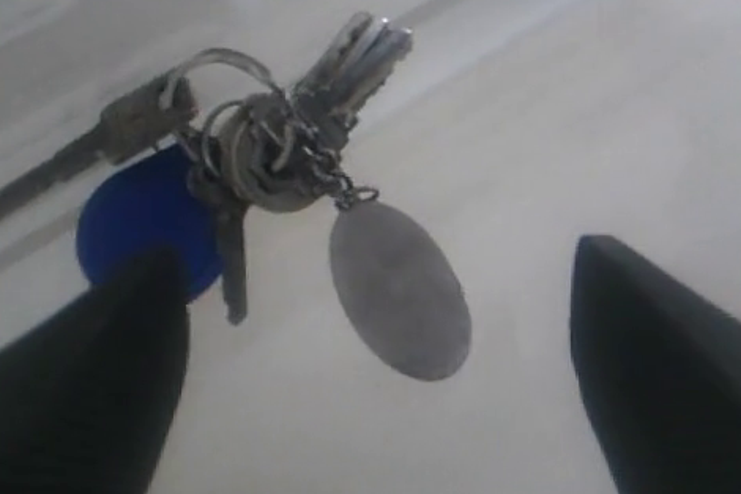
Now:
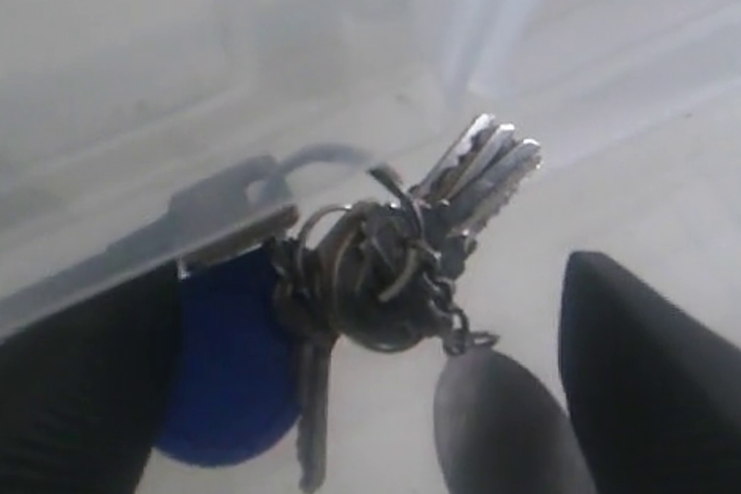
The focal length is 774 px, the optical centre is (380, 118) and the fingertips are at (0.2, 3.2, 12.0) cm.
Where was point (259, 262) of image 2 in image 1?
[175, 153]
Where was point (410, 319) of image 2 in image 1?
[302, 183]
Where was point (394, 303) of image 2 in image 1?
[286, 172]
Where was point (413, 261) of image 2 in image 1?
[290, 135]
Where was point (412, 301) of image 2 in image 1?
[300, 168]
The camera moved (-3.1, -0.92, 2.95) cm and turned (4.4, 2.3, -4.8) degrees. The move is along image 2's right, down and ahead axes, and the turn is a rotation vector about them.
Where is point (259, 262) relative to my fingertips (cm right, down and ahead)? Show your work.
Match in image 1: (175, 153)
Lens distortion: small
Corrected for the turn = (175, 153) rotated by (-4.4, -2.3, 4.8) degrees = (135, 195)
Disparity in x = 135 − 259 = -124 px
Pixels from centre = 135 − 380 = -245 px
Depth = (focal length × move right − pixels from centre × move ahead) / disparity = (774 × (-3.1) − (-245) × 2.95) / (-124) = (-2399.4 − (-722.75)) / (-124) = -1676.65 / (-124) = 13.5 cm
Right of the camera = (x − centre x) × depth / focal length = (259 − 380) × 13.5 / 774 = -2.1 cm
Down from the camera = (y − centre y) × depth / focal length = (262 − 118) × 13.5 / 774 = 2.5 cm
From the fingertips = (right, down, depth) − fingertips = (-2.1, 2.5, 13.5) − (0.2, 3.2, 12.0) = (-2.3, -0.7, 1.5) cm
Would closing now pinch that exact spot? no
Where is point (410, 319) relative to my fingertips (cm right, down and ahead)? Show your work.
Match in image 1: (302, 183)
Lens distortion: small
Corrected for the turn = (302, 183) rotated by (-4.4, -2.3, 4.8) degrees = (262, 236)
Disparity in x = 262 − 410 = -148 px
Pixels from centre = 262 − 380 = -118 px
Depth = (focal length × move right − pixels from centre × move ahead) / disparity = (774 × (-3.1) − (-118) × 2.95) / (-148) = (-2399.4 − (-348.1)) / (-148) = -2051.3 / (-148) = 13.9 cm
Right of the camera = (x − centre x) × depth / focal length = (410 − 380) × 13.9 / 774 = 0.5 cm
Down from the camera = (y − centre y) × depth / focal length = (319 − 118) × 13.9 / 774 = 3.6 cm
From the fingertips = (right, down, depth) − fingertips = (0.5, 3.6, 13.9) − (0.2, 3.2, 12.0) = (0.3, 0.4, 1.9) cm
Would closing now pinch that exact spot? no
